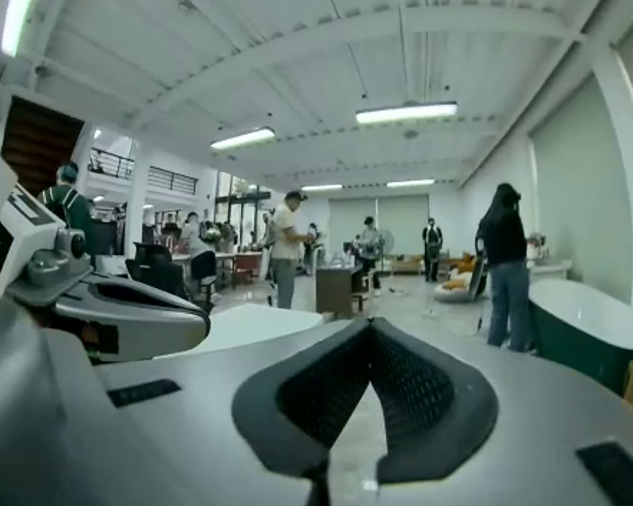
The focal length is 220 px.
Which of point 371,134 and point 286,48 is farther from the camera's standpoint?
point 371,134

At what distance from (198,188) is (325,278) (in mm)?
4940

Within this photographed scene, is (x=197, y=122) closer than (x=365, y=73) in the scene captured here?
No

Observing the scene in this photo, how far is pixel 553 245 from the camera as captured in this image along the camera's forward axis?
5.486ft

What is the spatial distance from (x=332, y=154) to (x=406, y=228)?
2363mm

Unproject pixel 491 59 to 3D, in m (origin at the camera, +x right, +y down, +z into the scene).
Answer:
(1.667, -1.923, 1.158)

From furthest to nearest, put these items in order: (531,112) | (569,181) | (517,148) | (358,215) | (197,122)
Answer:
(358,215), (197,122), (517,148), (531,112), (569,181)

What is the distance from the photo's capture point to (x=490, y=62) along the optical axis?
47.33 inches

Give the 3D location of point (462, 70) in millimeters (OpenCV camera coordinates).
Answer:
(1481, -1934, 1446)

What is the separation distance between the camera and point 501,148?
8.315ft

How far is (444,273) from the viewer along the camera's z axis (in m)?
4.756

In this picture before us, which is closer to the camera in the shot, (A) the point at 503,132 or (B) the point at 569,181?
(B) the point at 569,181

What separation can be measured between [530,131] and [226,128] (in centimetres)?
469.2

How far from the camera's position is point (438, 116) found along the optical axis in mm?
2421

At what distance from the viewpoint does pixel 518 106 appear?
5.047 ft

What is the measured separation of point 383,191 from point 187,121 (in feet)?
13.096

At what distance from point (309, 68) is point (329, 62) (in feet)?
0.790

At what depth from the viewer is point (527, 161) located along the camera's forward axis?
6.185 ft

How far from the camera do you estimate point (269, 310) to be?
1756mm

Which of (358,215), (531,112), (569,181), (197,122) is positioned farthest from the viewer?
(358,215)

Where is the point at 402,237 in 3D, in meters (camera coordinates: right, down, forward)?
(1.950, -0.327, 4.679)

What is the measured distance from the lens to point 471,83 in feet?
5.244

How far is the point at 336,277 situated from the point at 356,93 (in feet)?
7.613
